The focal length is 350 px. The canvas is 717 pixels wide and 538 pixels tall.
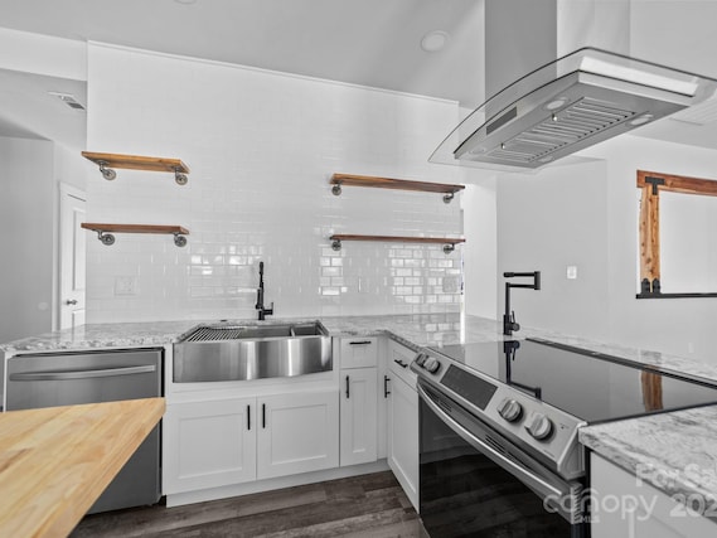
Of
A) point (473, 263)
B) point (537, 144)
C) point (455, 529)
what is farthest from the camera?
point (473, 263)

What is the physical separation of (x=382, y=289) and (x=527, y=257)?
2.15 m

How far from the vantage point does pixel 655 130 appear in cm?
365

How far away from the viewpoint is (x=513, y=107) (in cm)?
131

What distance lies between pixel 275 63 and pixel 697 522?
117 inches

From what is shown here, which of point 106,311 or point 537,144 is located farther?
point 106,311

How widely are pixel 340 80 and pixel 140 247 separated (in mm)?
1922

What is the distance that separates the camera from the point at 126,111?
239cm

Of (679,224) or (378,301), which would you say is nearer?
(378,301)

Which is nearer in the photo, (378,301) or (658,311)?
(378,301)

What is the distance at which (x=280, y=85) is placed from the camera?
2666 mm

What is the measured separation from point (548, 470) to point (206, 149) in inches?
104

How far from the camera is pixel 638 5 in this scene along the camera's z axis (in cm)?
193

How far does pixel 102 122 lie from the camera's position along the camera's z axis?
7.70ft

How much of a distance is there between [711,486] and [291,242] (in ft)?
7.92

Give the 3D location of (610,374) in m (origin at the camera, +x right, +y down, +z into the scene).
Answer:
(0.82, 0.34, 1.12)

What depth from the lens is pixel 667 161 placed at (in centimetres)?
400

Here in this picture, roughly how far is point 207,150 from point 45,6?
1.08 metres

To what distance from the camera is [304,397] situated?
193 cm

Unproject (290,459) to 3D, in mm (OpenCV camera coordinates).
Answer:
(-371, 1040, 1912)

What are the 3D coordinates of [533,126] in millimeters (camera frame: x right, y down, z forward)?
(706, -573, 1395)

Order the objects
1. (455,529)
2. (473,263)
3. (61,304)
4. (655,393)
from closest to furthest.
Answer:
(655,393) → (455,529) → (61,304) → (473,263)

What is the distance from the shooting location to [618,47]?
3.96ft
